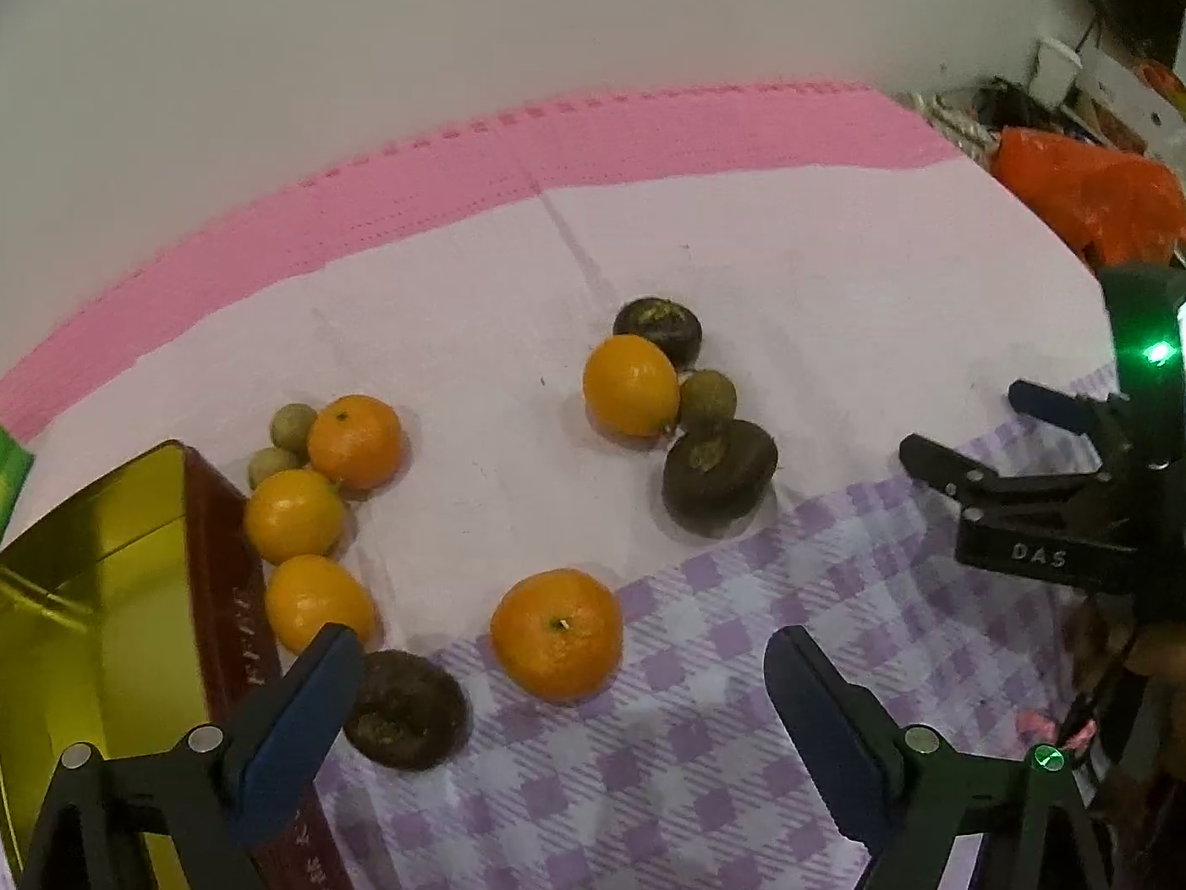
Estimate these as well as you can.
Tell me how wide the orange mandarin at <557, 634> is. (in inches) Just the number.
1.8
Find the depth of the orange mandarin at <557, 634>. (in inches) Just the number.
6.3
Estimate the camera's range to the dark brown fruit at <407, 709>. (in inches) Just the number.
6.1
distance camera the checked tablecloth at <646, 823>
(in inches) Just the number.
5.9
